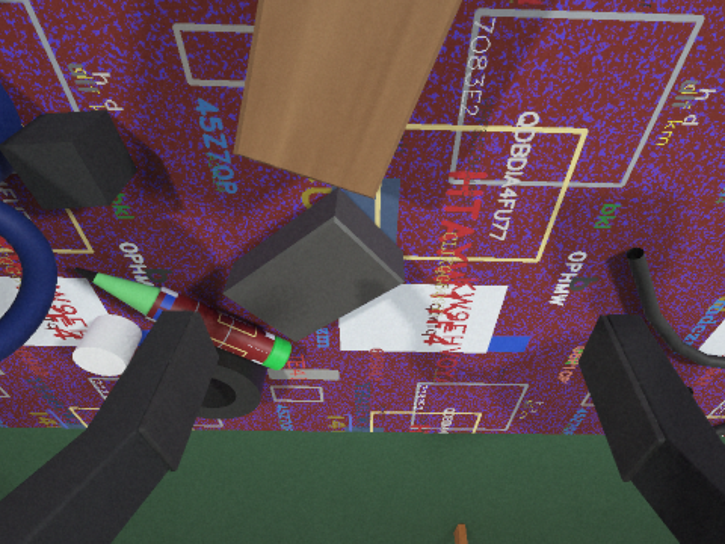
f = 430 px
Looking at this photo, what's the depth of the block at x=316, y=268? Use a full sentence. The distance between the lens and the block at x=316, y=268 is 16.8 cm.
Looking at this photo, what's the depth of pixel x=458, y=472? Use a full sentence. The distance between the lens and pixel x=458, y=472 is 180.3 cm.
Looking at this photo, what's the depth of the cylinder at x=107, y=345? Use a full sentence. The distance between the lens and the cylinder at x=107, y=345 is 21.2 cm.
